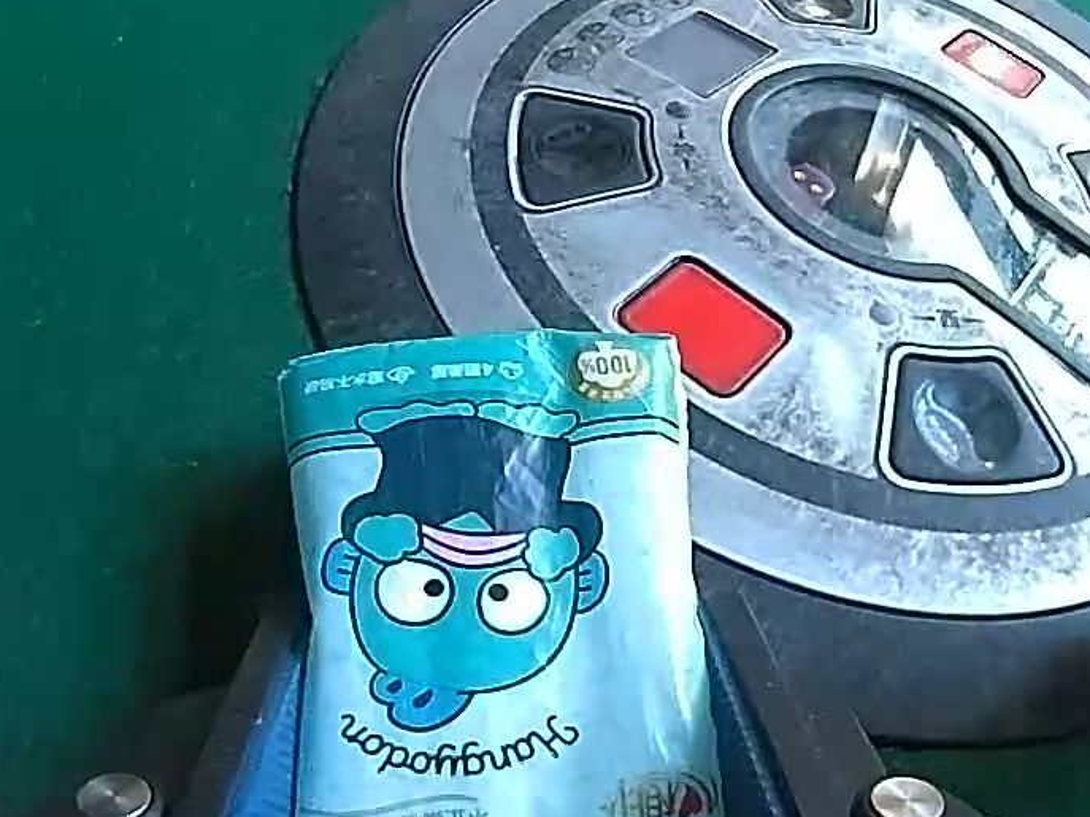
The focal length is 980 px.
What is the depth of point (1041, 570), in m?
0.133
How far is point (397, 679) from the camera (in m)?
0.099
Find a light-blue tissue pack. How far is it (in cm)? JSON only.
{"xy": [502, 763], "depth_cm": 9.5}
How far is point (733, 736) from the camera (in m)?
0.092
